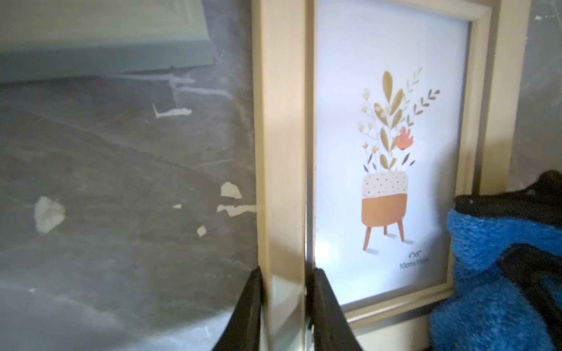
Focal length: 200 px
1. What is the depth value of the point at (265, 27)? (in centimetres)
About 6.9 centimetres
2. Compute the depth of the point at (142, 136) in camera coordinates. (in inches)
About 3.1 inches
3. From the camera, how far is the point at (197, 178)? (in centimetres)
About 8.5 centimetres
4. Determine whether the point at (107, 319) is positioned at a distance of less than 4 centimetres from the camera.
No
